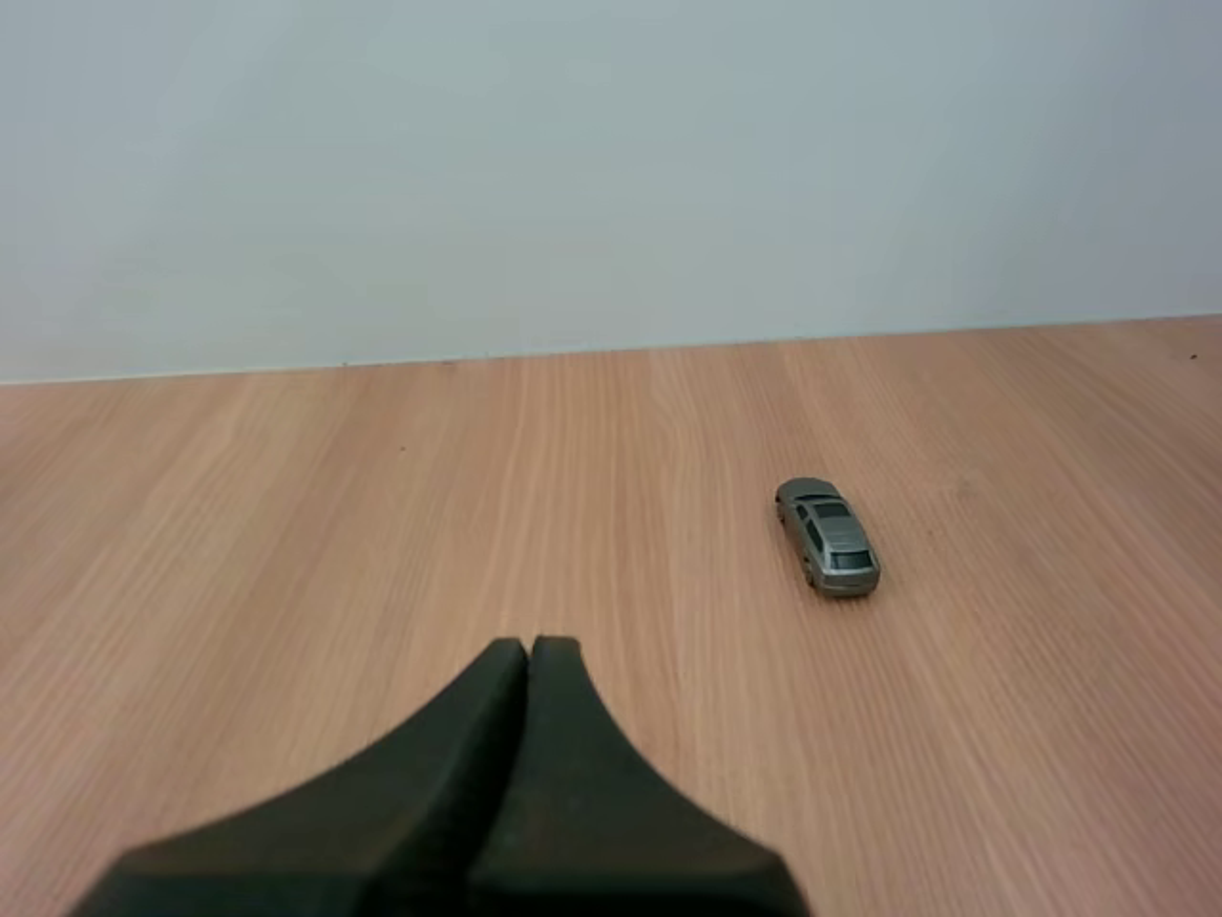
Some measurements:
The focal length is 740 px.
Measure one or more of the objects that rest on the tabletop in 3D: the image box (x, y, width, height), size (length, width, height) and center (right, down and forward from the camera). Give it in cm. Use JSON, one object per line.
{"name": "gray toy car", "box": [775, 478, 105, 118], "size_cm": [6.0, 2.6, 2.2], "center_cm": [8.8, 3.4, 31.0]}

